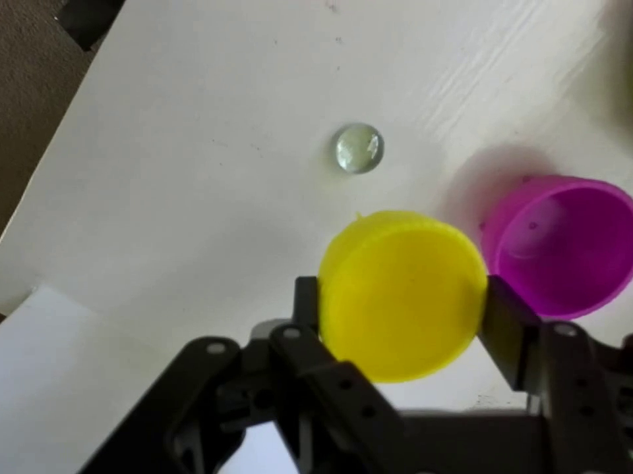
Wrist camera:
The estimated depth of the spot at (x=60, y=182) from the camera is 208 mm.
The estimated distance from the spot at (x=478, y=207) to the spot at (x=582, y=270) is 52 mm.
The depth of the spot at (x=582, y=270) is 214 mm.
In the real scene, the spot at (x=628, y=240) and the spot at (x=140, y=145) are separated by 204 mm, point to point.
The spot at (x=60, y=182) and the spot at (x=519, y=149) are 199 mm apart.
